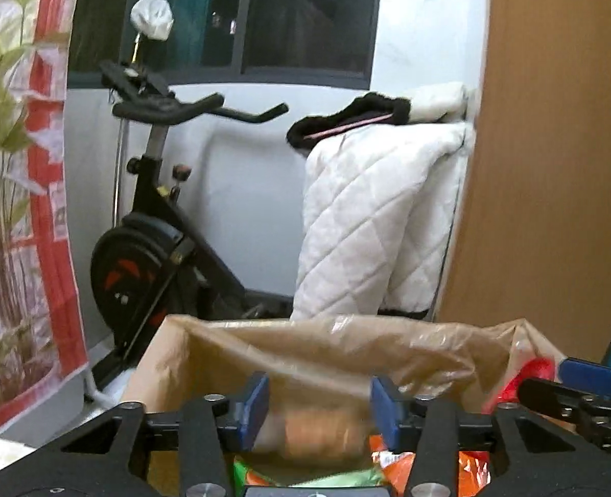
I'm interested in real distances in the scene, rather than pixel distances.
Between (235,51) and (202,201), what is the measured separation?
1.699 feet

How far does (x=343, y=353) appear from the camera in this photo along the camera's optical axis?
265mm

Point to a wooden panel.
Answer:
(566, 149)

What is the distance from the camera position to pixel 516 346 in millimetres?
259

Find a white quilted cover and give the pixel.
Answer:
(377,221)

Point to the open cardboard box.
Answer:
(204, 348)

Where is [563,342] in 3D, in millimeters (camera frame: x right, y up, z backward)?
(380, -130, -457)

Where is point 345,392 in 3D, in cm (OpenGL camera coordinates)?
(2.9, -10.5, -26.4)

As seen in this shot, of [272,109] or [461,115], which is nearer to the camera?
[461,115]

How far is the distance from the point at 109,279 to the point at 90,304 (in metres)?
0.173

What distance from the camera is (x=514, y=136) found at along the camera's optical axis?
0.428 meters

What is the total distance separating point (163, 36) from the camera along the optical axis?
3.849 ft

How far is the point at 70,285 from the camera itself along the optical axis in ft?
2.690

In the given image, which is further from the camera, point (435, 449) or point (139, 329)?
point (139, 329)

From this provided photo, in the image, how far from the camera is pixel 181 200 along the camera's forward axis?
1.189 metres

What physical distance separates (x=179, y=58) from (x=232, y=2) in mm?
278

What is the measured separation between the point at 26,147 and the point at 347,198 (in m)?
0.680

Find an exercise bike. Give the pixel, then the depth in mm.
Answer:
(158, 251), 988 mm

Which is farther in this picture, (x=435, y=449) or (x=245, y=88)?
(x=245, y=88)

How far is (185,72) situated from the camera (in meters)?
1.215

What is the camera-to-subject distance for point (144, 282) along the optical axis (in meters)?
1.035
